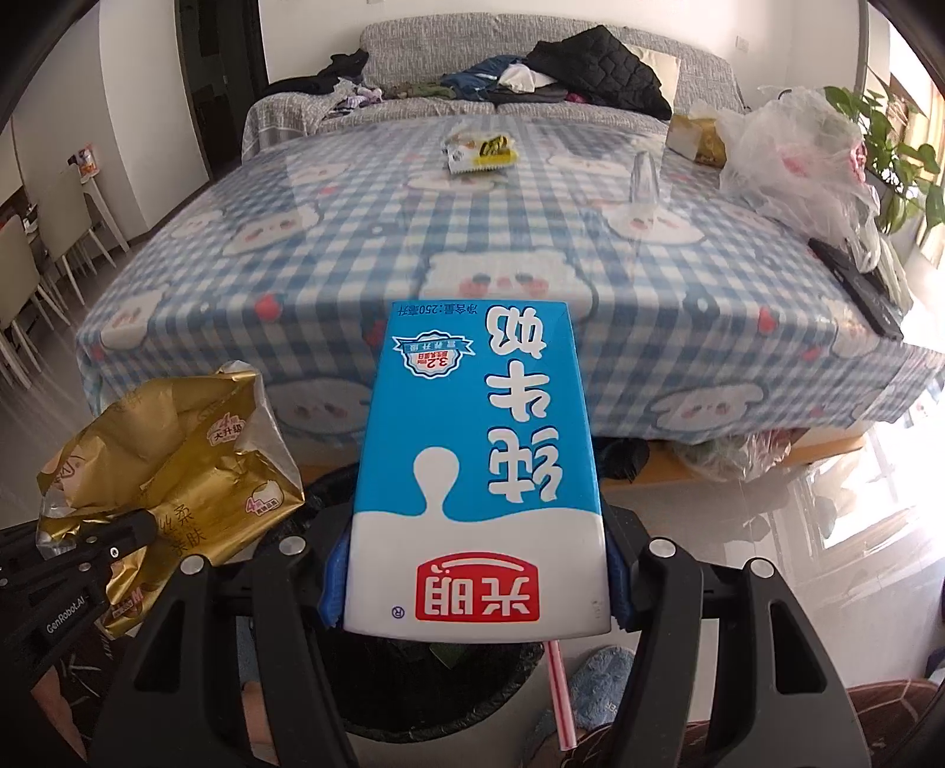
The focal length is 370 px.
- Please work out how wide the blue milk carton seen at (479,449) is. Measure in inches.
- 2.4 inches
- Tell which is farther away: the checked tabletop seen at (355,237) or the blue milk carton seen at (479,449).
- the checked tabletop
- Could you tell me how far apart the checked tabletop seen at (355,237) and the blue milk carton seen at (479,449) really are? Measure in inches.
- 8.7 inches
